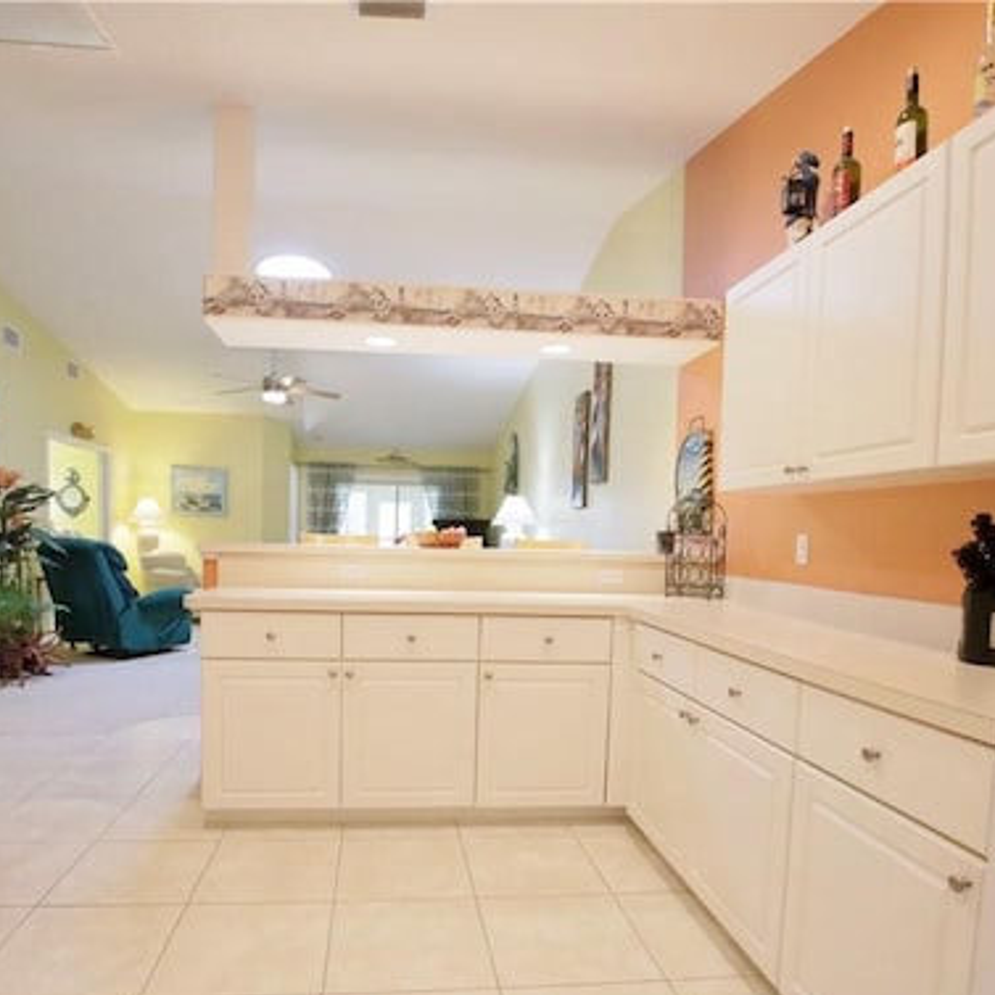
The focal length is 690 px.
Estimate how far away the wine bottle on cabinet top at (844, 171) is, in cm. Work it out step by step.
Opposite edges: (848, 127), (840, 213)
Real size ≈ 25.4 cm
Size in pixels = √((848 - 840)² + (213 - 127)²) = 86 px
Distance from the camera = focal length × real size / size in pixels = 690 × 25.4 / 86 = 203.8 cm
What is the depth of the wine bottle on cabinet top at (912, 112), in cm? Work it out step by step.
Opposite edges: (911, 68), (911, 163)
Real size ≈ 24.5 cm
Size in pixels = 163 - 68 = 95 px
Distance from the camera = focal length × real size / size in pixels = 690 × 24.5 / 95 = 177.9 cm
